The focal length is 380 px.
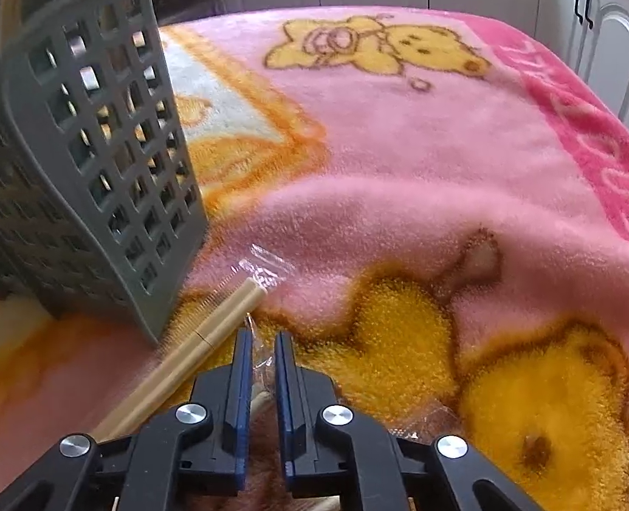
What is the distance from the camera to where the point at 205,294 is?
148mm

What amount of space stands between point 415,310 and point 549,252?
0.069 meters

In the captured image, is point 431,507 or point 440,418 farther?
point 440,418

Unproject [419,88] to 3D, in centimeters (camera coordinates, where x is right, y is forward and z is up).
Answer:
(8.2, 25.1, 12.3)

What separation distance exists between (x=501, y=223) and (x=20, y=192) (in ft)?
0.580

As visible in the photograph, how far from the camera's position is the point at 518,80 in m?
0.260

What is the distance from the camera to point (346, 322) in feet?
0.450

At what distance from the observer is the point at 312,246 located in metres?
0.158

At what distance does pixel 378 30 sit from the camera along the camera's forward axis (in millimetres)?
346

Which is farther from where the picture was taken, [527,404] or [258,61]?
[258,61]

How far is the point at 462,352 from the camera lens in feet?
0.418

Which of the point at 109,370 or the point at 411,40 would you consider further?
the point at 411,40

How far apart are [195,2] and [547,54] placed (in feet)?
4.338

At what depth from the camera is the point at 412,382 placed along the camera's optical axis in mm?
122

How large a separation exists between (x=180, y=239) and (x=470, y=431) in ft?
0.437

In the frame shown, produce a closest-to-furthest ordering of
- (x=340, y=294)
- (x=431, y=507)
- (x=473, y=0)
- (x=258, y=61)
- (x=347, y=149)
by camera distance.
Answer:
(x=431, y=507), (x=340, y=294), (x=347, y=149), (x=258, y=61), (x=473, y=0)

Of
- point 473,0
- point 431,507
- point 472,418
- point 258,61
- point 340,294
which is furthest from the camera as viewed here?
point 473,0

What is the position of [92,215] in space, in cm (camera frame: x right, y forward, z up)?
(-6.1, 9.0, 1.1)

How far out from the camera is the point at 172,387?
121 millimetres

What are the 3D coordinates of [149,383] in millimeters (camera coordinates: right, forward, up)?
(-59, 121, -48)

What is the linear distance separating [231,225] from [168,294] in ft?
0.150

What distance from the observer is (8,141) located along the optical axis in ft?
0.207

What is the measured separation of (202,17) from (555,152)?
4.737 feet
